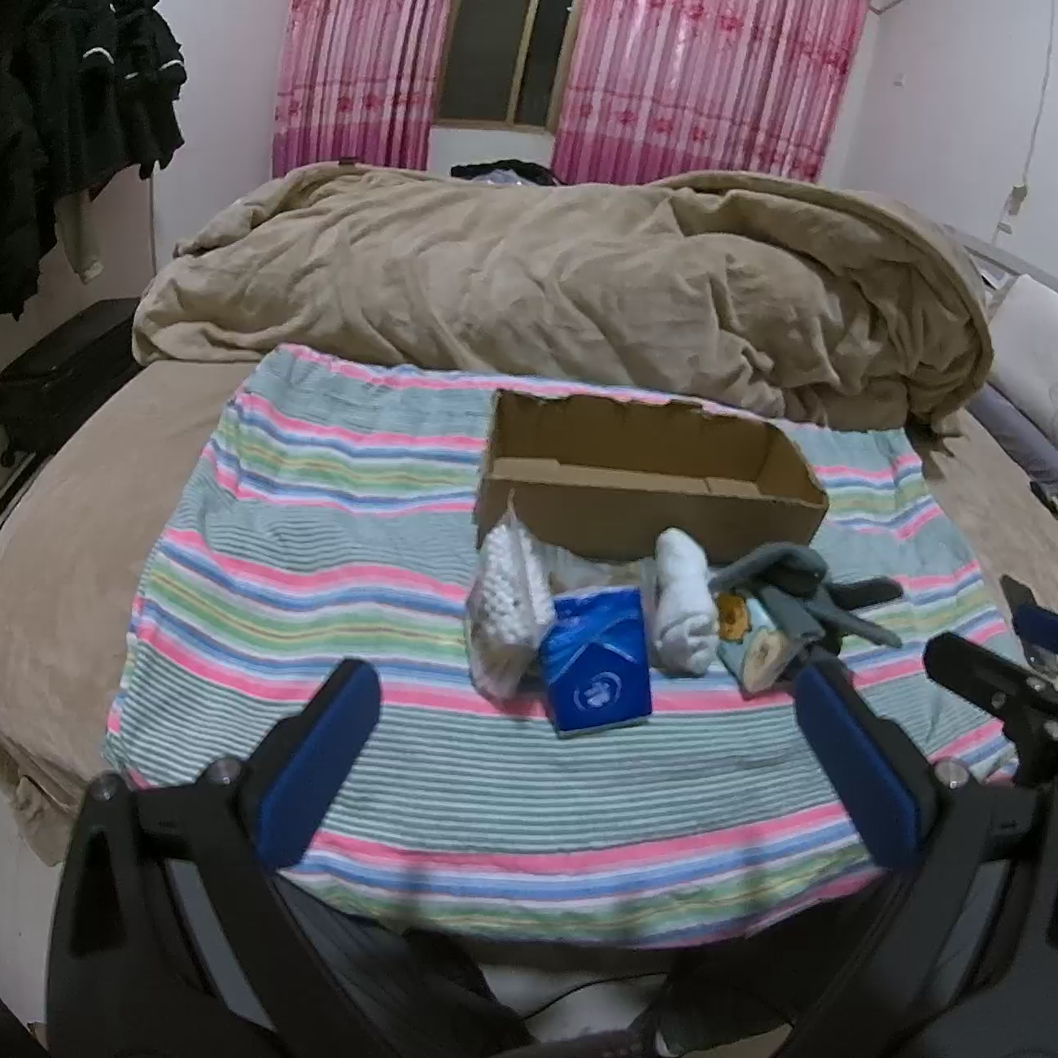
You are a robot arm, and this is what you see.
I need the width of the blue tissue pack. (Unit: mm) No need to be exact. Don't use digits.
fifty-eight millimetres
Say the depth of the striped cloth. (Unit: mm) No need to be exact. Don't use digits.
three hundred nine millimetres
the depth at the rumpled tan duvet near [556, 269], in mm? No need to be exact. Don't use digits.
five hundred thirty millimetres
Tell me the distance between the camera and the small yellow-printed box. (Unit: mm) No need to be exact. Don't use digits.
two hundred ninety millimetres
